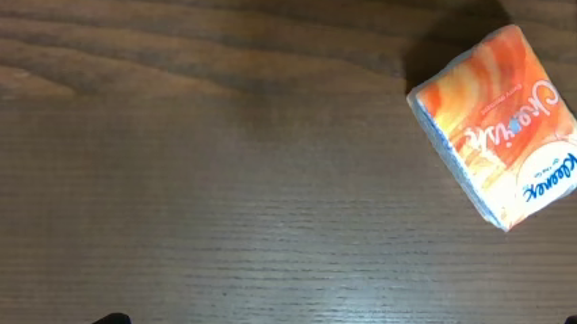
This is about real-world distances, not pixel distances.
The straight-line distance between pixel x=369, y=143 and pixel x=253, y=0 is 84 millimetres.
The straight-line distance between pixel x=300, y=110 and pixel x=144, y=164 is 79 millimetres.
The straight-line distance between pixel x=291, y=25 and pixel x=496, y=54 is 92 millimetres.
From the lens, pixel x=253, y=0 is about 208 millimetres away.
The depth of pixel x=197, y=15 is 211 millimetres.
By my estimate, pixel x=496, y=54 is 171 millimetres from the camera.
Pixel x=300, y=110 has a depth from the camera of 210 millimetres.
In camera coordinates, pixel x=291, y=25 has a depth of 207 millimetres.
